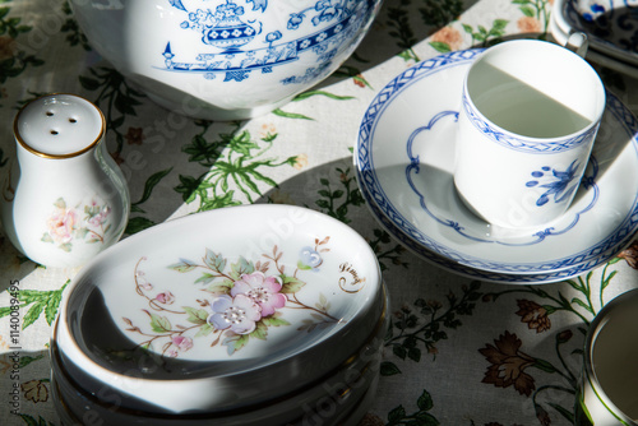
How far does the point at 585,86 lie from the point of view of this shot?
54.6 centimeters.
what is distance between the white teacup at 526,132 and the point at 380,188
8.0 centimeters.
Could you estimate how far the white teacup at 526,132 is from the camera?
56.8 centimeters.
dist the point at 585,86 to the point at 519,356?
12.4 centimeters.
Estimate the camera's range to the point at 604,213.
54.3 centimeters.
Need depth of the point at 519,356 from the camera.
52.3 centimeters.
